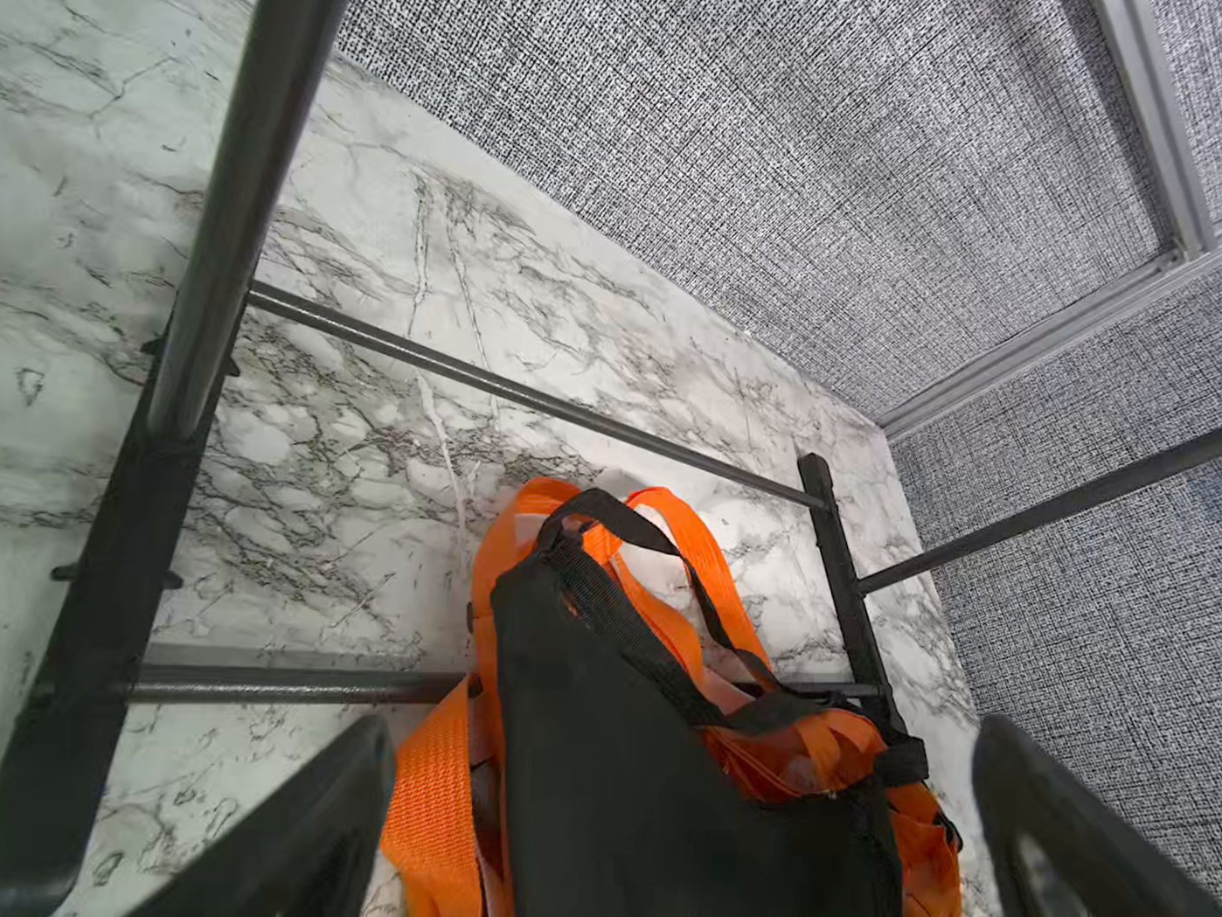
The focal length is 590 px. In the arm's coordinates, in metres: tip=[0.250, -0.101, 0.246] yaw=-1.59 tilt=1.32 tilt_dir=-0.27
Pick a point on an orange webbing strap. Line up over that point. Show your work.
Orange webbing strap: pixel (429, 845)
Where the gripper would land: (240, 879)
Gap right in the image ≈ 0.050 m
Gap up in the image ≈ 0.011 m
Image right, in the arm's axes = (cos(yaw), sin(yaw)) = (cos(-1.59), sin(-1.59)) = (-0.019, -1.000)
Image up, in the arm's axes = (-sin(yaw), cos(yaw)) = (1.000, -0.019)
Move = gap right · image right + gap up · image up = 0.050 · (-0.019, -1.000) + 0.011 · (1.000, -0.019) = (0.010, -0.050) m
New position = tip + move = (0.250, -0.101) + (0.010, -0.050) = (0.260, -0.151) m
Length of the move = √(0.010² + (-0.050)²) = 0.051 m
Lined up to begin with (within 0.02 m)? 0.051 ≥ 0.02, so no
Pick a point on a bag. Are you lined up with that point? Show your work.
Bag: pixel (685, 798)
Where the gripper would land: (240, 879)
Gap right in the image ≈ 0.149 m
Gap up in the image ≈ 0.033 m
Image right, in the arm's axes = (cos(yaw), sin(yaw)) = (cos(-1.59), sin(-1.59)) = (-0.019, -1.000)
Image up, in the arm's axes = (-sin(yaw), cos(yaw)) = (1.000, -0.019)
Move = gap right · image right + gap up · image up = 0.149 · (-0.019, -1.000) + 0.033 · (1.000, -0.019) = (0.030, -0.150) m
New position = tip + move = (0.250, -0.101) + (0.030, -0.150) = (0.280, -0.251) m
Length of the move = √(0.030² + (-0.150)²) = 0.153 m
Lined up (within 0.02 m)? 0.153 ≥ 0.02, so no
